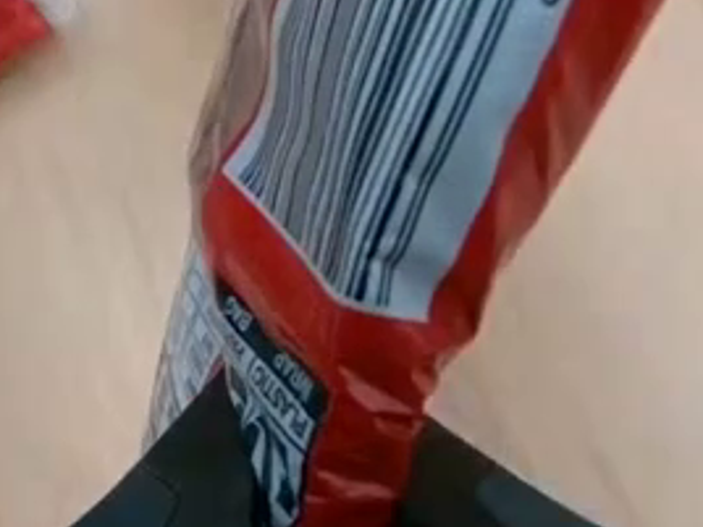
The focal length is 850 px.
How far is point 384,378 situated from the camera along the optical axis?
71mm

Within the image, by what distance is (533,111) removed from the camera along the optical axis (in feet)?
0.214

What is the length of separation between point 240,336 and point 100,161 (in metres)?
0.163

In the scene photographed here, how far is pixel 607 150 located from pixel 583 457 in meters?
0.076

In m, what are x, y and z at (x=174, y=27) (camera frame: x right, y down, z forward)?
(-0.052, -0.069, 0.240)

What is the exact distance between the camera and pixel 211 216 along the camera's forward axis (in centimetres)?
8.8

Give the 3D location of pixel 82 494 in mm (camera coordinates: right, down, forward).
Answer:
(-67, 58, 204)

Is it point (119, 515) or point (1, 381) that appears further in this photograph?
point (1, 381)

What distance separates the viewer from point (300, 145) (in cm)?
7.4

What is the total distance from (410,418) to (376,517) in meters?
0.010

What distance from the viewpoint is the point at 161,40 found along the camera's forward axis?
239 millimetres

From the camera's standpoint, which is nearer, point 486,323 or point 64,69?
point 486,323

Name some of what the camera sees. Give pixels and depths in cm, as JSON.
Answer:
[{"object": "barcode panel", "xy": [402, 108], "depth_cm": 6.6}]

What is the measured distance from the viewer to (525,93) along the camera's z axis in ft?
0.212

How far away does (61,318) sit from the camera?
0.217 m

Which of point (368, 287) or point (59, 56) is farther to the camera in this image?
point (59, 56)

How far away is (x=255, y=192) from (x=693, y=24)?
0.614 feet

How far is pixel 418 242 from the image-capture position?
68mm
